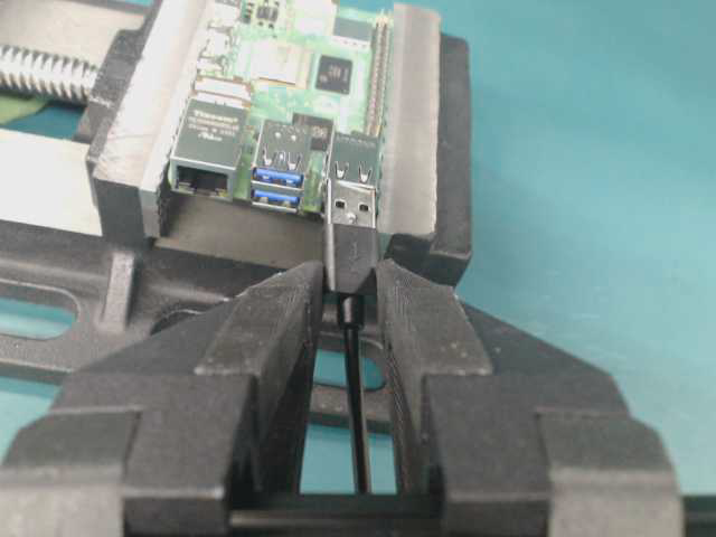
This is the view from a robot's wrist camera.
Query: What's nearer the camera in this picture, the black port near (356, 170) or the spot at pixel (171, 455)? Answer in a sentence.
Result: In this photo, of the black port near (356, 170) and the spot at pixel (171, 455), the one closer to the camera is the spot at pixel (171, 455).
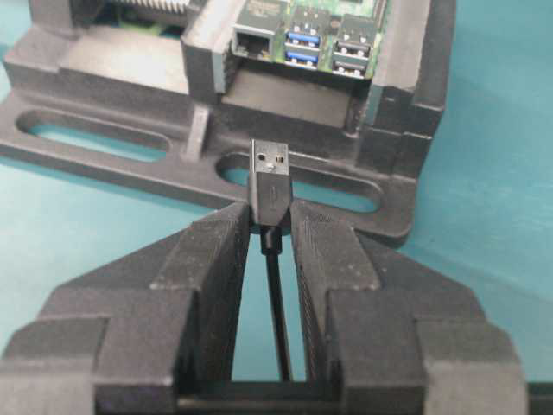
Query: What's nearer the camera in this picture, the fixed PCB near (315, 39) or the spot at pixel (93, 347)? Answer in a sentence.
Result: In this photo, of the fixed PCB near (315, 39) and the spot at pixel (93, 347), the one closer to the camera is the spot at pixel (93, 347).
